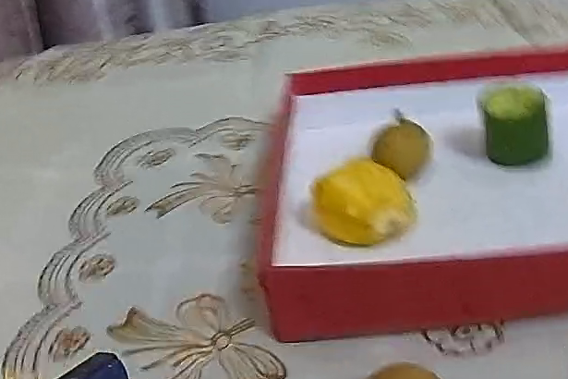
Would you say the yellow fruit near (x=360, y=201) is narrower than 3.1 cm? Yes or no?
no
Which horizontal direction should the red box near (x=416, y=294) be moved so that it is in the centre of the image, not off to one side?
left
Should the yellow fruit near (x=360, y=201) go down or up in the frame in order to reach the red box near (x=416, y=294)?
down
